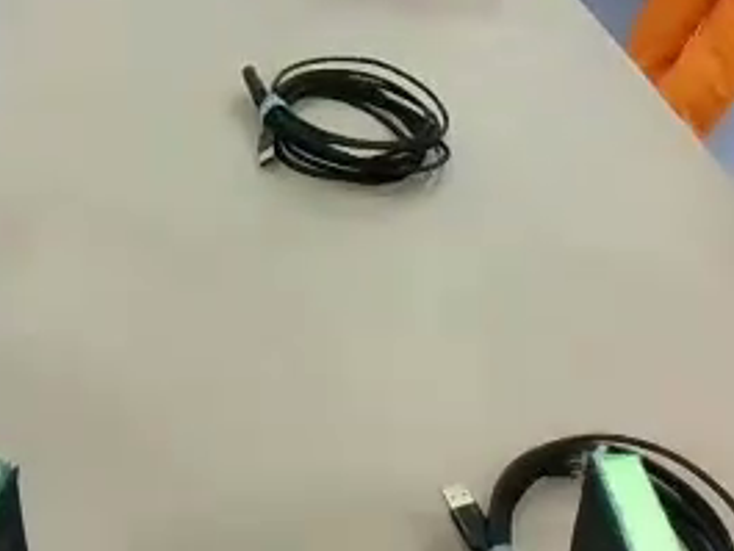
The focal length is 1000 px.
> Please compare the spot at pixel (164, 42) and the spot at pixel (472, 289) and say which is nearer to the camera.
The spot at pixel (472, 289).
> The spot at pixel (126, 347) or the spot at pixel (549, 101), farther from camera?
The spot at pixel (549, 101).
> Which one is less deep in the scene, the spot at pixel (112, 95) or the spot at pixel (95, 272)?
The spot at pixel (95, 272).
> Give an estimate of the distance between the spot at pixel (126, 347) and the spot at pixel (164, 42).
About 32.1 cm.
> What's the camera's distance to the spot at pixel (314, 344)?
About 54.8 cm.
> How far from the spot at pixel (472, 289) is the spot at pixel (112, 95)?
About 28.2 cm.
